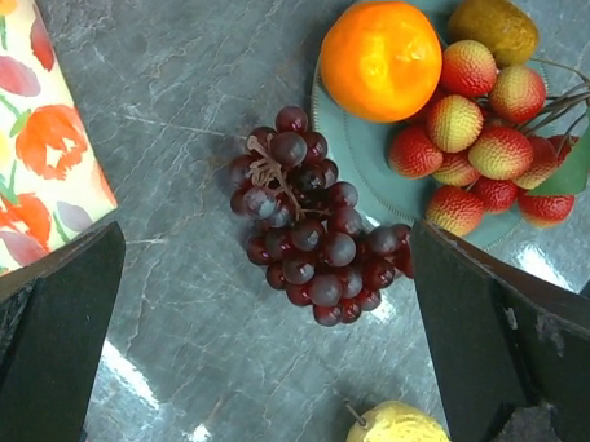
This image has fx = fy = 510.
The arm's lateral step to align the jaws with the yellow pear at pixel (395,441) is 3.2 inches to the right.
